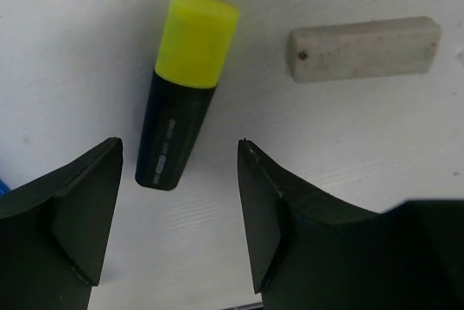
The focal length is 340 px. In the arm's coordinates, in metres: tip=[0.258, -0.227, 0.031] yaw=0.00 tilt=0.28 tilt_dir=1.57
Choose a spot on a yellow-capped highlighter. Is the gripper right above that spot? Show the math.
Yellow-capped highlighter: pixel (181, 106)
Spot straight below the gripper: (178, 134)
Error right in the image ~ 0.001 m
Error up in the image ~ 0.017 m
Image right, in the arm's axes = (cos(yaw), sin(yaw)) = (cos(0.00), sin(0.00)) = (1.000, 0.000)
Image up, in the arm's axes = (-sin(yaw), cos(yaw)) = (0.000, 1.000)
Move = error right * image right + error up * image up = 0.001 * (1.000, 0.000) + 0.017 * (0.000, 1.000) = (0.001, 0.017) m
New position = tip + move = (0.258, -0.227) + (0.001, 0.017) = (0.259, -0.210) m
Distance to move = sqrt(0.001**2 + 0.017**2) = 0.017 m
Lined up (within 0.02 m)? 0.017 < 0.02, so yes
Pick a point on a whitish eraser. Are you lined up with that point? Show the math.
Whitish eraser: pixel (365, 48)
Spot straight below the gripper: (178, 134)
Error right in the image ~ 0.074 m
Error up in the image ~ 0.042 m
Image right, in the arm's axes = (cos(yaw), sin(yaw)) = (cos(0.00), sin(0.00)) = (1.000, 0.000)
Image up, in the arm's axes = (-sin(yaw), cos(yaw)) = (0.000, 1.000)
Move = error right * image right + error up * image up = 0.074 * (1.000, 0.000) + 0.042 * (0.000, 1.000) = (0.074, 0.042) m
New position = tip + move = (0.258, -0.227) + (0.074, 0.042) = (0.332, -0.185) m
Distance to move = sqrt(0.074**2 + 0.042**2) = 0.085 m
Lined up (within 0.02 m)? 0.085 >= 0.02, so no
